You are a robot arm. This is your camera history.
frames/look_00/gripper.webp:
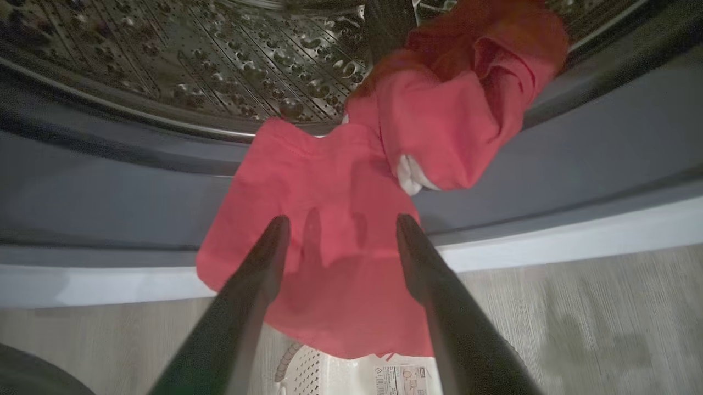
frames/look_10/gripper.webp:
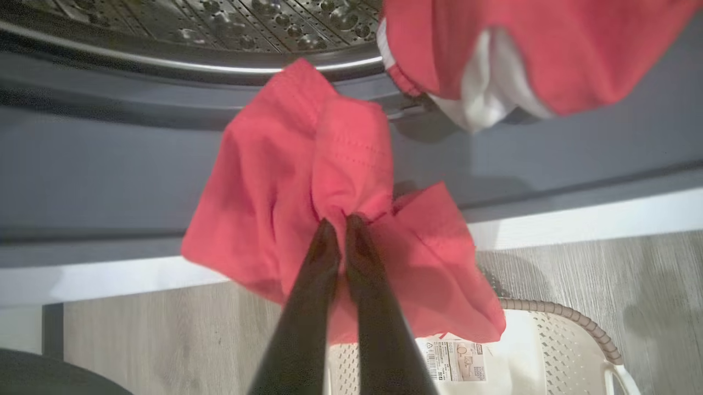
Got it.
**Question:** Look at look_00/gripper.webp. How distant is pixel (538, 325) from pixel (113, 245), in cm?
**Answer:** 61.9 cm.

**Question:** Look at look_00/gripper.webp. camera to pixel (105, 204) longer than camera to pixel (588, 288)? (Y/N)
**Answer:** N.

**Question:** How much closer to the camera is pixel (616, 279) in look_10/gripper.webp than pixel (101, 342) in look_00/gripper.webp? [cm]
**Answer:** 9.8 cm.

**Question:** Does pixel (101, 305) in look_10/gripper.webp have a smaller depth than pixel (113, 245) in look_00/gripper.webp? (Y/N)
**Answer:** N.

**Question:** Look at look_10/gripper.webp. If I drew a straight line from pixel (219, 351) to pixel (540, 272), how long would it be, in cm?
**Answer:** 56.8 cm.

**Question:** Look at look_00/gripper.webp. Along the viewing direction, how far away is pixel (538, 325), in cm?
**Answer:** 48.5 cm.

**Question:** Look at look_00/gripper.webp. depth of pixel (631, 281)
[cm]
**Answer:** 49.8 cm.

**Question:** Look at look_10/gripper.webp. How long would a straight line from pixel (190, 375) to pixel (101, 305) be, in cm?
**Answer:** 25.2 cm.

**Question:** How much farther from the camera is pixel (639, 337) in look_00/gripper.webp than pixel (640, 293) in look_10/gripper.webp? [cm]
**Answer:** 7.6 cm.

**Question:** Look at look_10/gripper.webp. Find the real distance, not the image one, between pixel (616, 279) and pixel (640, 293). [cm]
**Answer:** 4.2 cm.

